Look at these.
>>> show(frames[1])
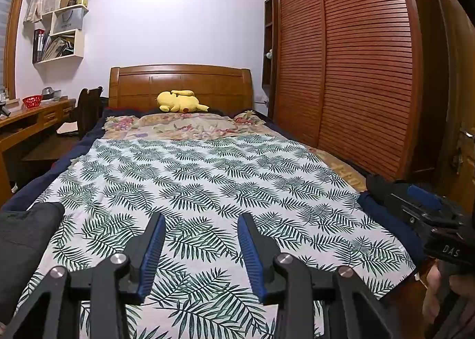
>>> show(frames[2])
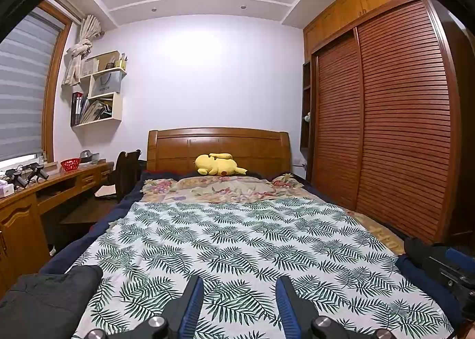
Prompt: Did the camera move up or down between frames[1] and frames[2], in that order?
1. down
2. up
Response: 2.

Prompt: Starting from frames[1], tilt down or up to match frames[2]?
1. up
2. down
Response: 1.

